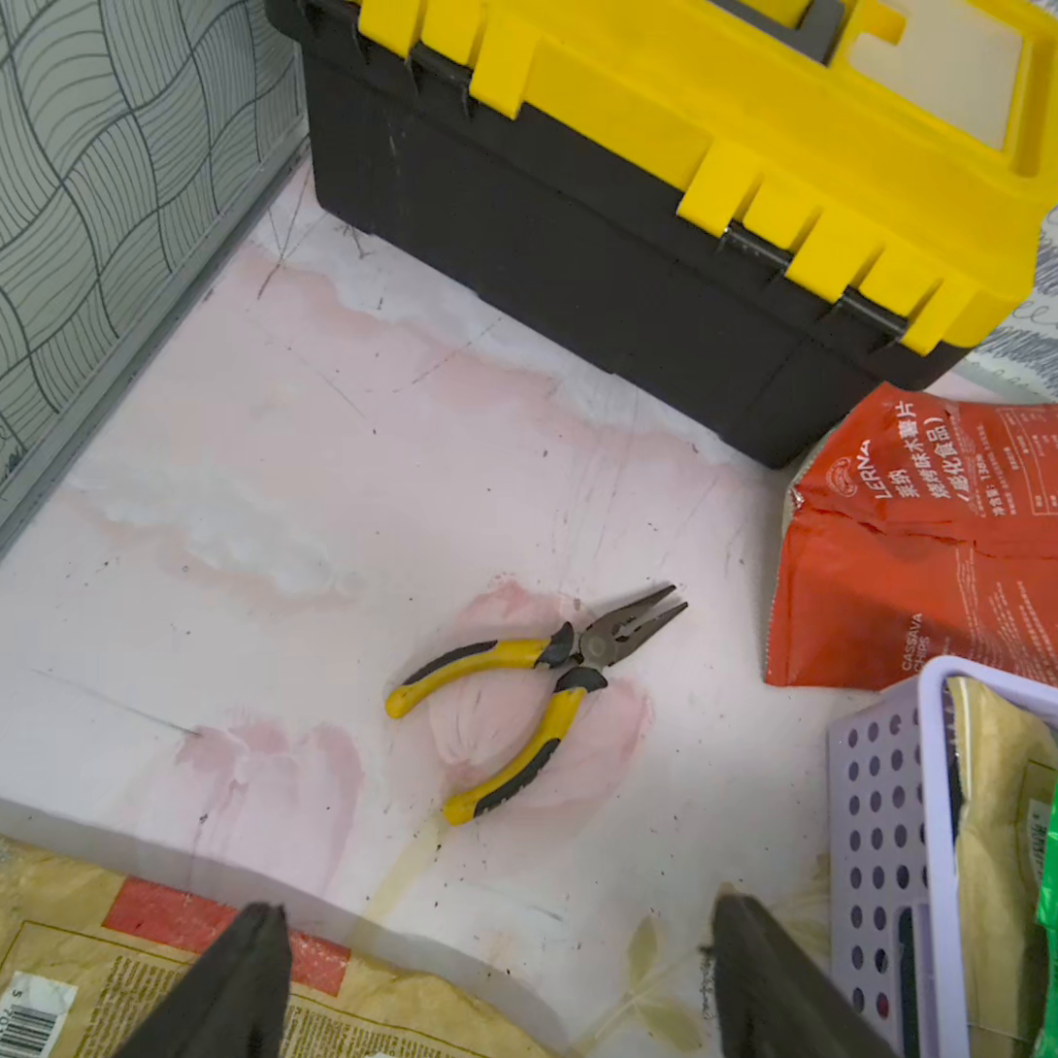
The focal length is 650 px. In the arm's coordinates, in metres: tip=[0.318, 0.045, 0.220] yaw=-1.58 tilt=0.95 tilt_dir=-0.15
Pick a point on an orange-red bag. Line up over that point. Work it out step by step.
Orange-red bag: at (975, 540)
Going straight down, the gripper lands at: (414, 928)
Error right in the picture ≈ 0.312 m
Error up in the picture ≈ 0.185 m
Picture right, in the arm's axes = (cos(yaw), sin(yaw)) = (cos(-1.58), sin(-1.58)) = (-0.009, -1.000)
Picture up, in the arm's axes = (-sin(yaw), cos(yaw)) = (1.000, -0.009)
Move = error right × picture right + error up × picture up = 0.312 × (-0.009, -1.000) + 0.185 × (1.000, -0.009) = (0.182, -0.314) m
Goal = tip + move = (0.318, 0.045) + (0.182, -0.314) = (0.500, -0.269) m
Distance to move = √(0.182² + (-0.314)²) = 0.363 m
Lined up before moving (within 0.02 m)? 0.363 ≥ 0.02, so no
